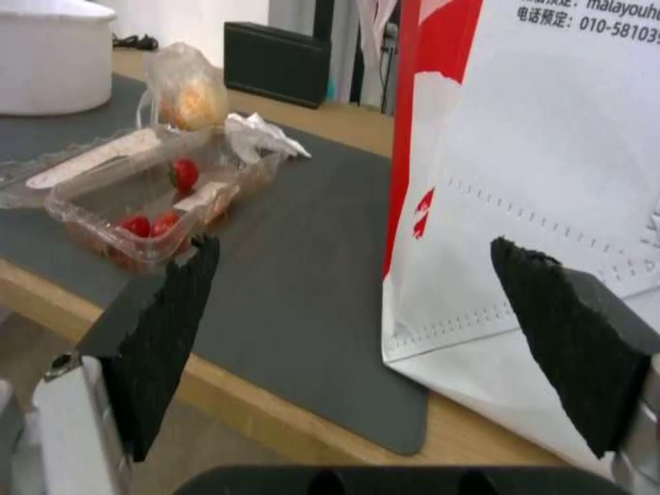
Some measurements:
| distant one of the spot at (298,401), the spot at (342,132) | spot at (342,132) |
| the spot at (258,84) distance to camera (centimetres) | 69.2 |
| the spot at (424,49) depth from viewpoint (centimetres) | 18.3 |
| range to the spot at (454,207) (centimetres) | 17.4 |
